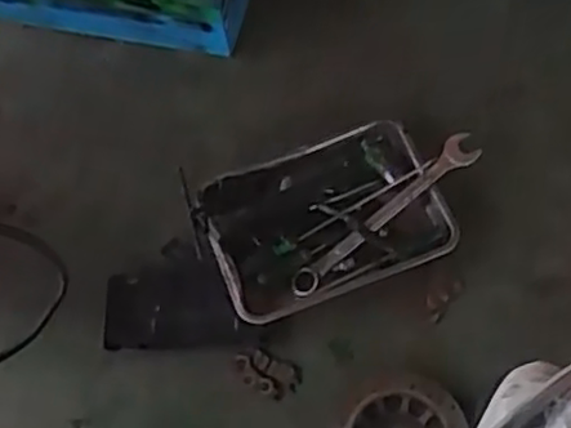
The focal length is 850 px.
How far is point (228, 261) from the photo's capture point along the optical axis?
1.43 m

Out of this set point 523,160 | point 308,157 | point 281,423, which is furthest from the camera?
point 523,160

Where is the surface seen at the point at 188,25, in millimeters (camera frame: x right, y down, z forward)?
(-179, -351, 1586)

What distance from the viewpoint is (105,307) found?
1.42 metres

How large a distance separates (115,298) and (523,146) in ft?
2.81

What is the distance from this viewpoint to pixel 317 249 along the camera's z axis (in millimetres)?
1410

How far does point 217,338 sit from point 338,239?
0.846ft

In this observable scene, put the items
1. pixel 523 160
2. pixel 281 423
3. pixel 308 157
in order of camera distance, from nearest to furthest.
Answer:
pixel 281 423
pixel 308 157
pixel 523 160

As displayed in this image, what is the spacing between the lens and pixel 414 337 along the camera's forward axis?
1362 millimetres

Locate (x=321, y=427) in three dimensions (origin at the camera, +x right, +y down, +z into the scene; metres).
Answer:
(0.057, 0.336, 1.328)

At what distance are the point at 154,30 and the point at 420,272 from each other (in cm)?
69.9

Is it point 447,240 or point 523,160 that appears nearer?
point 447,240

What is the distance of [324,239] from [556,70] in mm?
627

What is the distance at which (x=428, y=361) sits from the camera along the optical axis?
4.445ft

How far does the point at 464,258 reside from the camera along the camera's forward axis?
54.47 inches

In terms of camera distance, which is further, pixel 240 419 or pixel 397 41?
pixel 397 41

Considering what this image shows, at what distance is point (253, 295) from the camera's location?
1374 millimetres

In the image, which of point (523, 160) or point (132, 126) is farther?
point (523, 160)

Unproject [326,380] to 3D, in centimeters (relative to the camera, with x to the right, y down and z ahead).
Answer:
(6.6, 26.8, 135.5)

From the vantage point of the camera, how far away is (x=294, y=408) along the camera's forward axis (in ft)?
4.41

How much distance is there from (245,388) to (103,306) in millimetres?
275

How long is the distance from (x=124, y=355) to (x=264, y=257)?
0.28 metres

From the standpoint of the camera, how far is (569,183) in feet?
5.47
